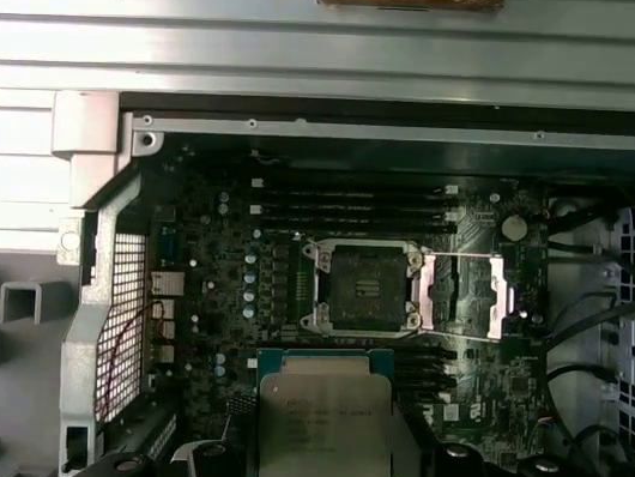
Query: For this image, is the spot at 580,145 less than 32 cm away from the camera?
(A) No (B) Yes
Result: B
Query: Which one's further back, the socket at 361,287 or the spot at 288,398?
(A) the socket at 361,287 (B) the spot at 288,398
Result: A
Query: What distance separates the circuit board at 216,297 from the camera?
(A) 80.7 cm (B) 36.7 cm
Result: B
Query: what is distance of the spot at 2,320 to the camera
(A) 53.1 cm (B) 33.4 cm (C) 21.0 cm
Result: B
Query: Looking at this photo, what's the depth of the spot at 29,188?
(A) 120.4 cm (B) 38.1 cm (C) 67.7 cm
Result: B
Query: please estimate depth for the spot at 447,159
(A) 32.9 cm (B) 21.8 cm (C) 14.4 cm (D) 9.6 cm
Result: A
